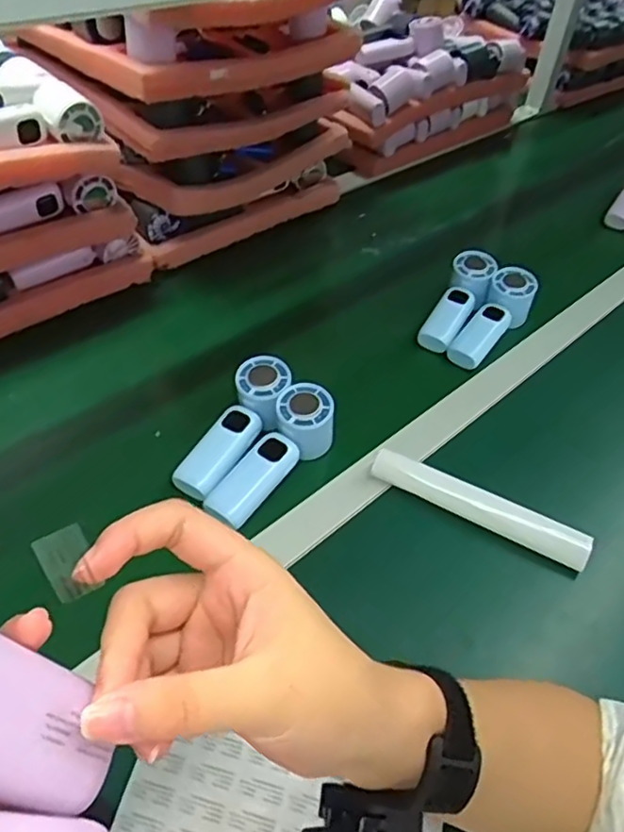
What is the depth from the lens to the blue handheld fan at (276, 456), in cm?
58.7
